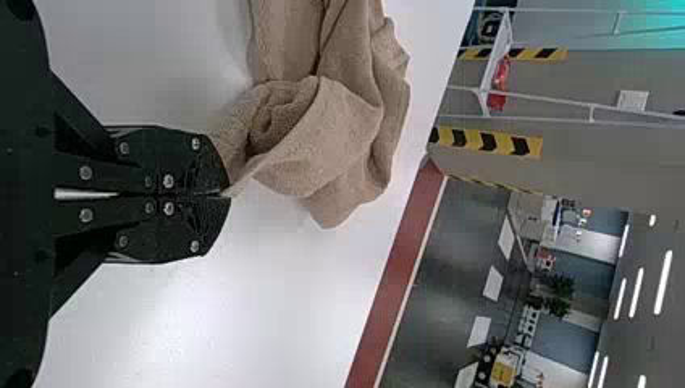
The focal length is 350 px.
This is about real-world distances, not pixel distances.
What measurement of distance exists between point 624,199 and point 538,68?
1004 mm

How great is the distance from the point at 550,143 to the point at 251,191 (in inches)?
84.20

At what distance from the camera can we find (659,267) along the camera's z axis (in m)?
7.354

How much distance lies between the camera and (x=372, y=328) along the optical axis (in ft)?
8.582

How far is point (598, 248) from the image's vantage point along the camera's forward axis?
1171.2cm

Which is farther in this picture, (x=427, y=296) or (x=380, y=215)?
(x=427, y=296)

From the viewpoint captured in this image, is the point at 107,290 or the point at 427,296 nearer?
the point at 107,290

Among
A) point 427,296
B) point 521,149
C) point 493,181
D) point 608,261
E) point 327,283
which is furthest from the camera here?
point 608,261

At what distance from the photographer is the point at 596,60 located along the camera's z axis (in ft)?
6.723

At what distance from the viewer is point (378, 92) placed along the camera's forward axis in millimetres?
344

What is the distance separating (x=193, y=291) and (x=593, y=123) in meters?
2.257

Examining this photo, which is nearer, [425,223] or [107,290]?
[107,290]

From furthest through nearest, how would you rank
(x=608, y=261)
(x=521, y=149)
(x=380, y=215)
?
(x=608, y=261), (x=521, y=149), (x=380, y=215)

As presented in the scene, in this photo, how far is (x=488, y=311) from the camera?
23.278ft

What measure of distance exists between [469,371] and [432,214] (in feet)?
16.902

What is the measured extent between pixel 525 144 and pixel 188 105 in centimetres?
219.7

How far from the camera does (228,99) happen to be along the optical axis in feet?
0.940

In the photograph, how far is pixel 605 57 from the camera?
2033 millimetres

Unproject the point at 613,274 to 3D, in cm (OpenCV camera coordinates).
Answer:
(894.2, 274.6, 1170.6)

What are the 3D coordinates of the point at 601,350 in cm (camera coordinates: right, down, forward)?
(782.9, 485.3, 1070.7)

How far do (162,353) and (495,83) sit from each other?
218.6cm

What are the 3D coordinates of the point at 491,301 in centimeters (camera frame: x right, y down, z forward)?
(298.9, 225.9, 723.9)

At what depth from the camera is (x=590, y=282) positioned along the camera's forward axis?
11997 millimetres
